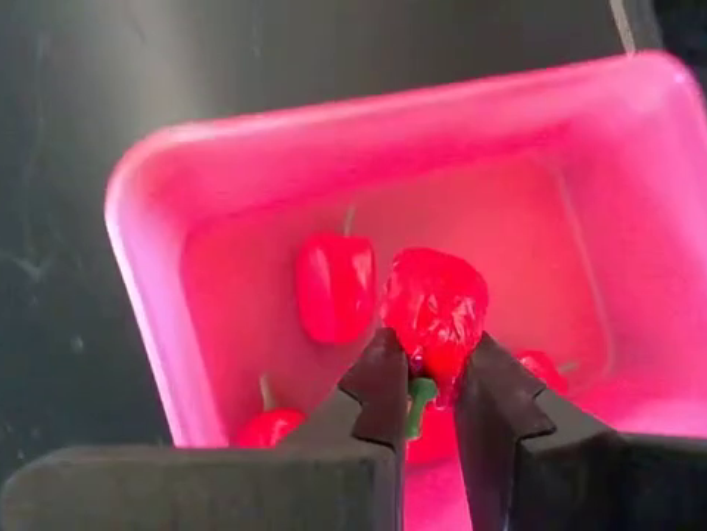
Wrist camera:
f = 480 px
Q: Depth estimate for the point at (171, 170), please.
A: 12.6 centimeters.
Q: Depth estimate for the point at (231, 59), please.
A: 18.7 centimeters.
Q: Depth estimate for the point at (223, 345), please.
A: 16.8 centimeters.
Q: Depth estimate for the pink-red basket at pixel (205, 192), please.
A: 15.0 centimeters.
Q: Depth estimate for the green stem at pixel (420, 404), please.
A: 9.0 centimeters.
